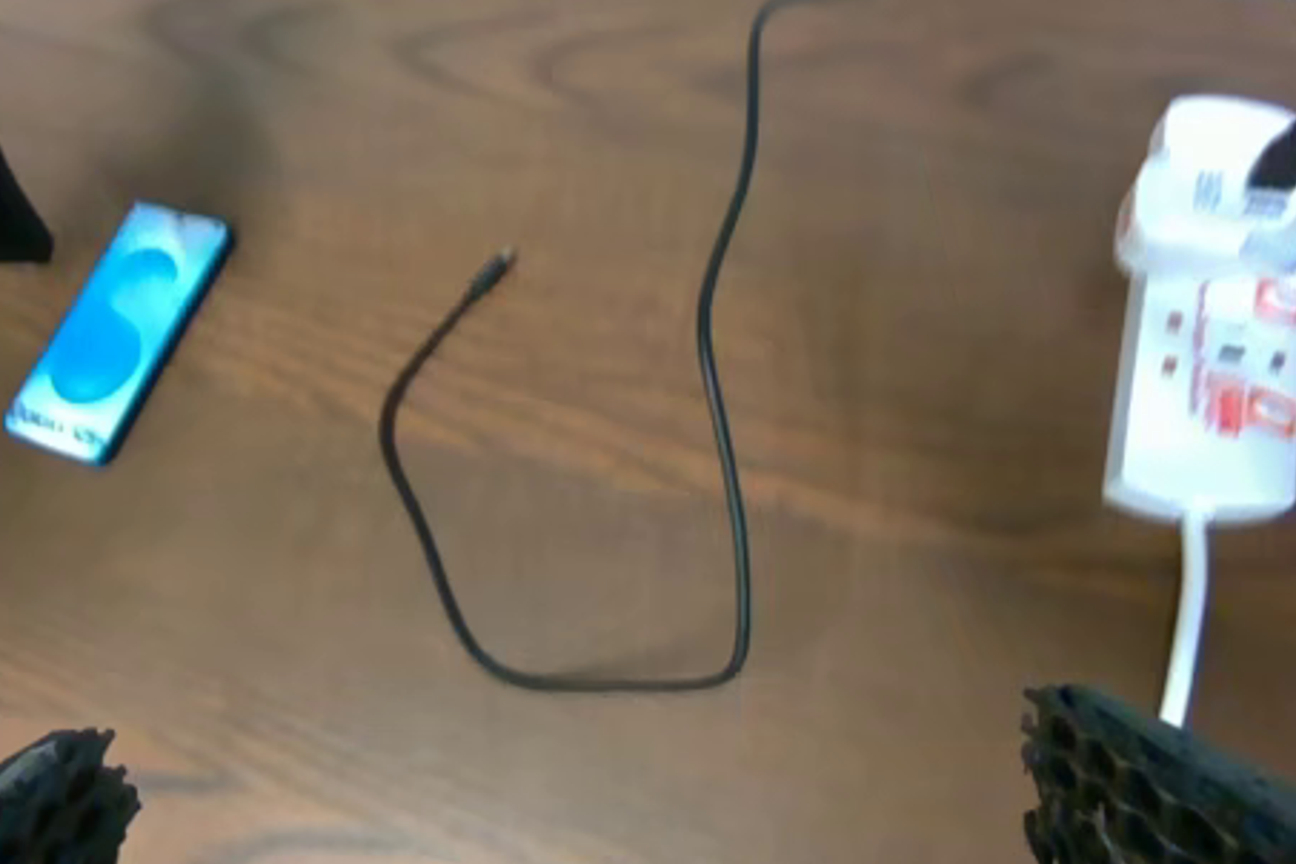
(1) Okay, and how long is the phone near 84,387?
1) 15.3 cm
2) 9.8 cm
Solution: 1
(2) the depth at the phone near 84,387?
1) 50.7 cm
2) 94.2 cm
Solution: 1
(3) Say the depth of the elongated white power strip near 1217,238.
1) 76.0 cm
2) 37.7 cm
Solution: 2
